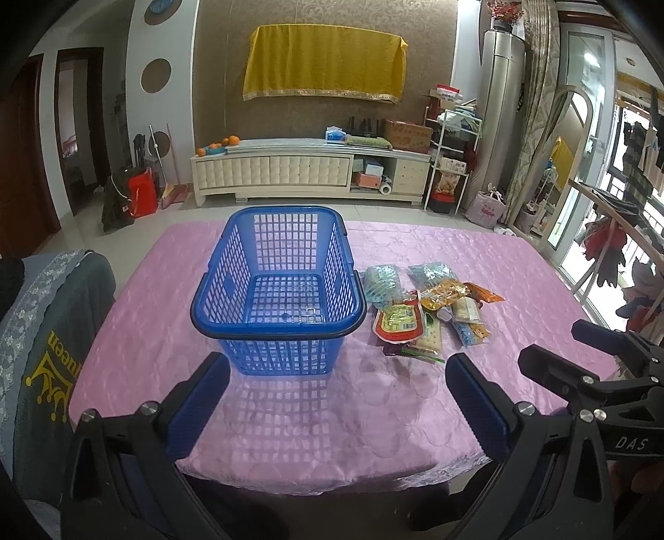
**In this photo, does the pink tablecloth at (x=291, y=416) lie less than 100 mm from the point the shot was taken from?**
no

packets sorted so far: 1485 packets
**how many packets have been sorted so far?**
1485 packets have been sorted so far.

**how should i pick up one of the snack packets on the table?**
pinch it gently by an edge so you don't crush what's inside or burst the packet.

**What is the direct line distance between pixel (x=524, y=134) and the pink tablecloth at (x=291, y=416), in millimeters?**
2262 mm

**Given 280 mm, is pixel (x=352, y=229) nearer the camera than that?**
no

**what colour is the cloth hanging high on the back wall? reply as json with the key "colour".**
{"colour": "yellow"}

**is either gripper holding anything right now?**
no, both grippers are open and empty.

